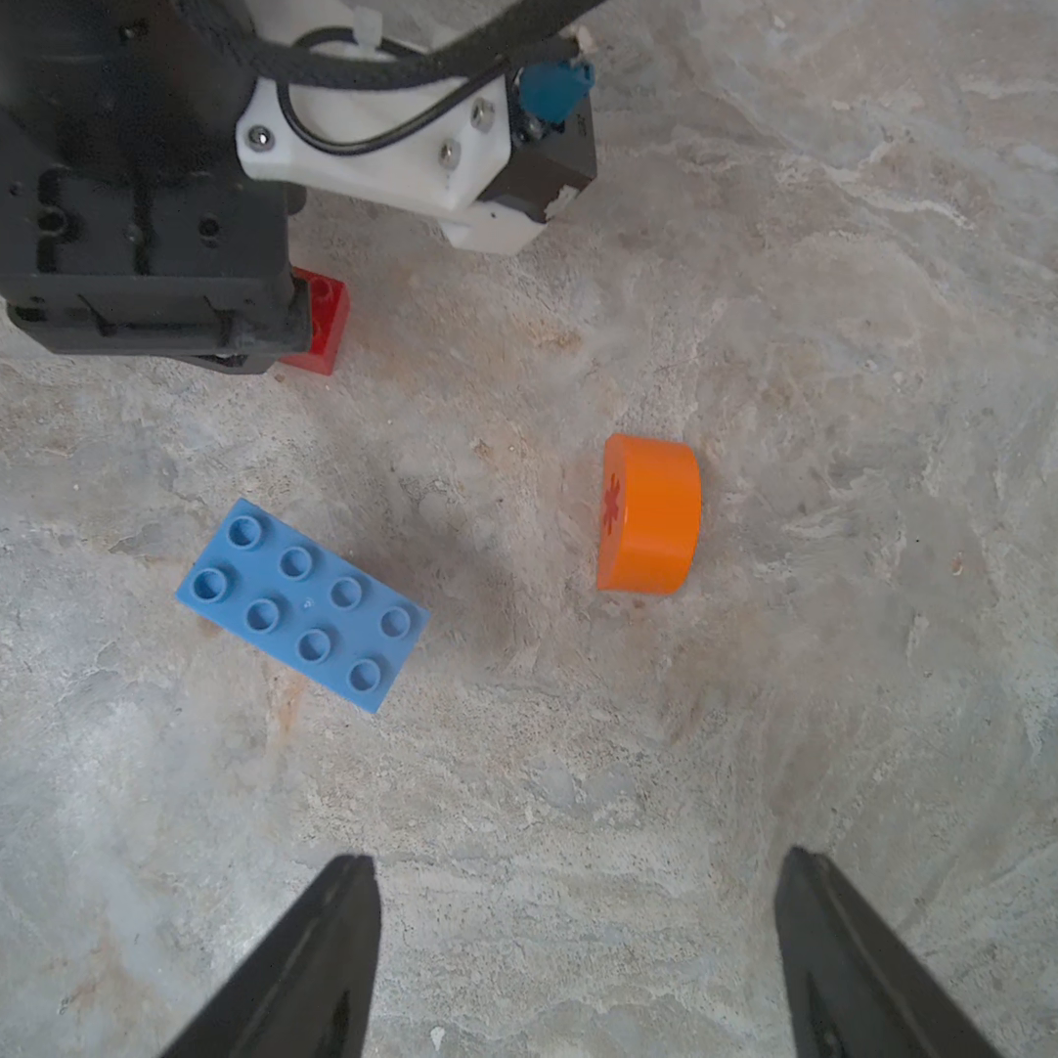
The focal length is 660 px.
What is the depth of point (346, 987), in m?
0.08
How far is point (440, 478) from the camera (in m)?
0.28
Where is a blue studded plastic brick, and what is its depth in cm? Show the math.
Pixel: (267, 583)
Endpoints: (208, 547), (402, 664)
Size in the image = sqrt((402 - 208)**2 + (664 - 547)**2) = 227 px
True size ~ 6.3 cm
Distance = focal length * true size / size in the image = 660 * 6.3 / 227 = 18.3 cm
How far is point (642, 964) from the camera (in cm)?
27.0
